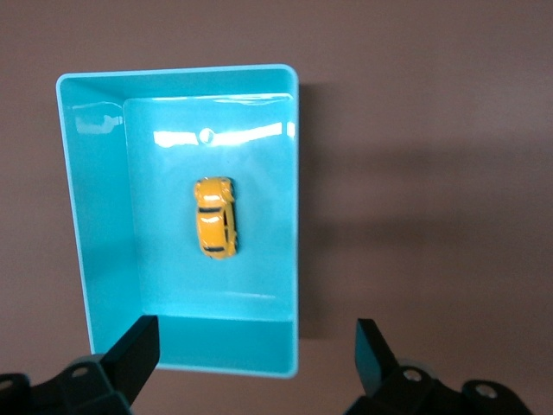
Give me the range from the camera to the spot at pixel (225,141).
0.420 meters
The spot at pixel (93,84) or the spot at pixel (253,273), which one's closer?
the spot at pixel (93,84)
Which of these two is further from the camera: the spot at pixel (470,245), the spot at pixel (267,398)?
the spot at pixel (267,398)
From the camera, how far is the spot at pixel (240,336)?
0.426 meters
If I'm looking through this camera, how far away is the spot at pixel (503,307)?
0.421 meters
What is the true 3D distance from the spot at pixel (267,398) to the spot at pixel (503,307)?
0.342 meters
